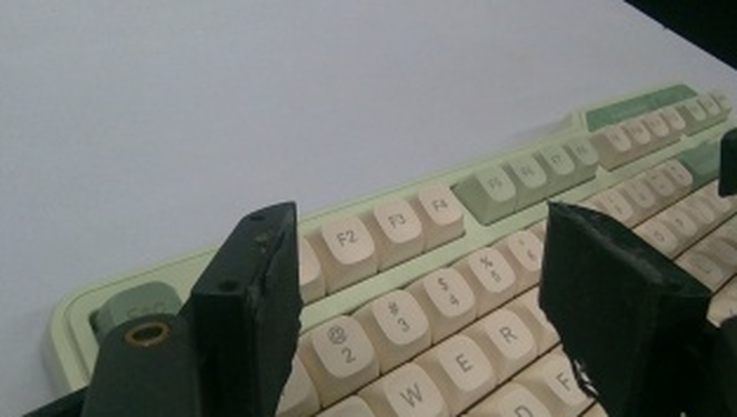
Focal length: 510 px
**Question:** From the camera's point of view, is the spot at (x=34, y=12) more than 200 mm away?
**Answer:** Yes

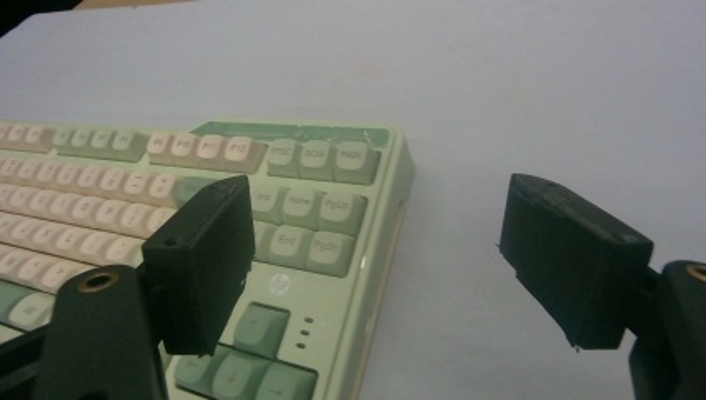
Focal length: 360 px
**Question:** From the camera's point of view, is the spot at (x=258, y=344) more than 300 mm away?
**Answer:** No

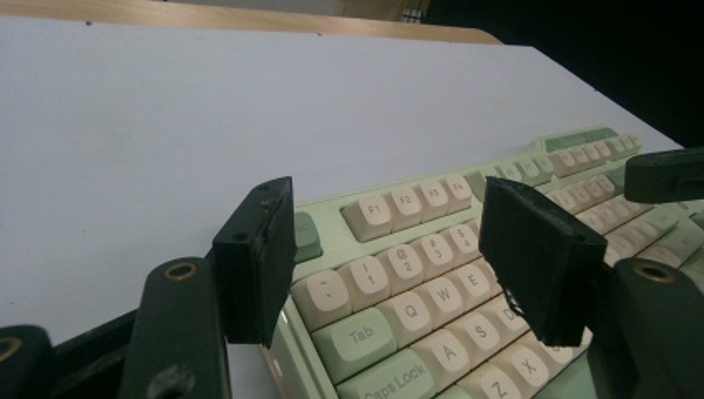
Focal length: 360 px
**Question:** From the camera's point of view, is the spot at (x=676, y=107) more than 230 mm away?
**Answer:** Yes

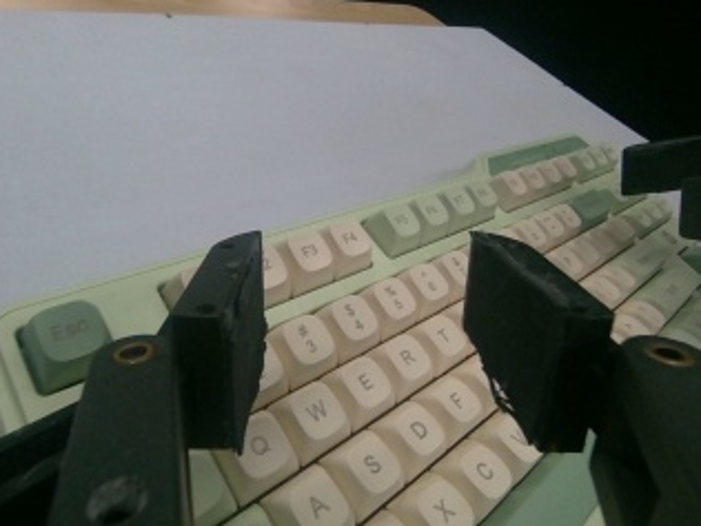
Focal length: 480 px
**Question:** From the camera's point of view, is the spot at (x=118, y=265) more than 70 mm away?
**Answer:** Yes

